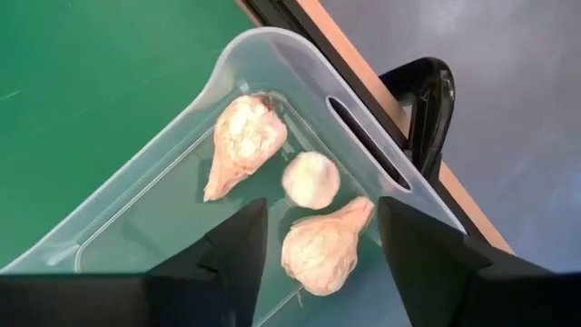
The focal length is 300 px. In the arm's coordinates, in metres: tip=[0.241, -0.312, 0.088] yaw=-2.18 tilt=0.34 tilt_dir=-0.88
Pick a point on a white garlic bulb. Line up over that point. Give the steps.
White garlic bulb: pixel (311, 181)
Spot straight below the gripper: (298, 193)
Error right in the image ~ 0.007 m
Error up in the image ~ 0.006 m
Image right, in the arm's axes = (cos(yaw), sin(yaw)) = (cos(-2.18), sin(-2.18)) = (-0.572, -0.820)
Image up, in the arm's axes = (-sin(yaw), cos(yaw)) = (0.820, -0.572)
Move = error right * image right + error up * image up = 0.007 * (-0.572, -0.820) + 0.006 * (0.820, -0.572) = (0.001, -0.009) m
New position = tip + move = (0.241, -0.312) + (0.001, -0.009) = (0.242, -0.321) m
Distance to move = sqrt(0.001**2 + (-0.009)**2) = 0.009 m
Lined up before moving (within 0.02 m)? 0.009 < 0.02, so yes
